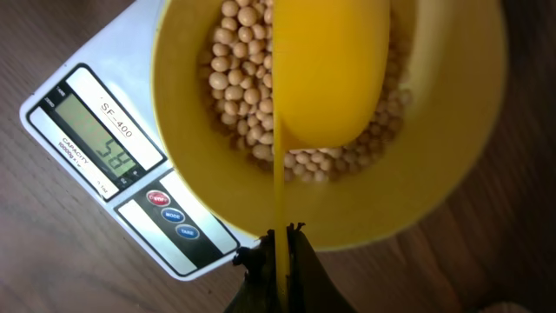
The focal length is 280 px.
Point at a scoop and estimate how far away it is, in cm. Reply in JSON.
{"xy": [331, 37], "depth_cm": 9.0}
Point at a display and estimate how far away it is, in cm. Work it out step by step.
Position in the image: (76, 116)
Edges: (63, 101), (126, 170)
Apparent span = √((126 − 63)² + (170 − 101)²) = 93 px
Physical span ≈ 5.1 cm
Distance = focal length × physical span ÷ apparent span = 280 × 5.1 ÷ 93 = 15.4 cm
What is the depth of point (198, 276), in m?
0.217
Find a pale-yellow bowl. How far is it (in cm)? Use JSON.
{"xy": [354, 209], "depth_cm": 12.5}
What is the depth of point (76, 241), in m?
0.205
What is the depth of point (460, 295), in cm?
22.8
